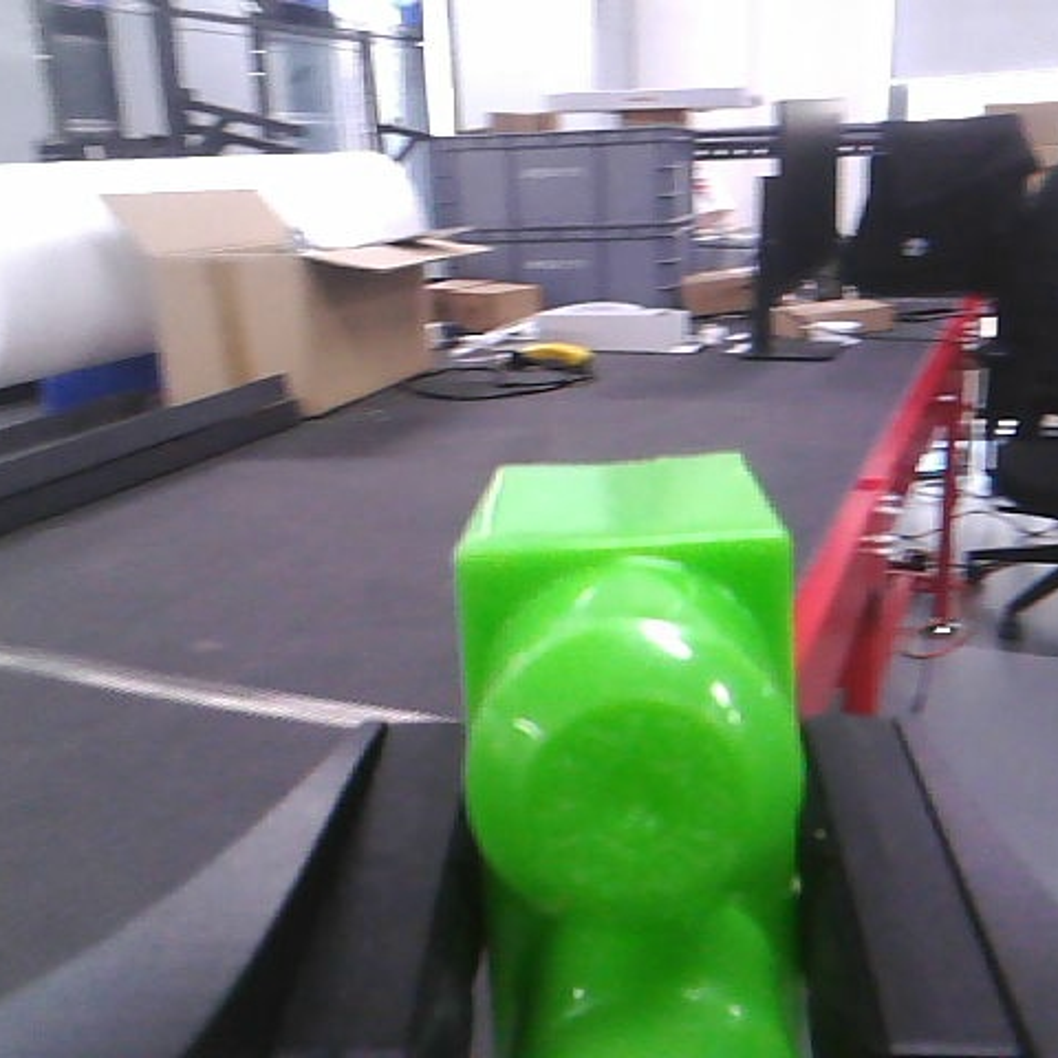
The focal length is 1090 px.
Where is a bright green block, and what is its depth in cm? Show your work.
Pixel: (633, 770)
Endpoints: (468, 769), (801, 753)
Size in the image = √((801 − 468)² + (769 − 753)²) = 333 px
Physical size ≈ 2.9 cm
Depth = focal length × physical size / size in the image = 1090 × 2.9 / 333 = 9.5 cm
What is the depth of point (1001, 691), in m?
2.338
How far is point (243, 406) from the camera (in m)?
1.676
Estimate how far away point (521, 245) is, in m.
2.667
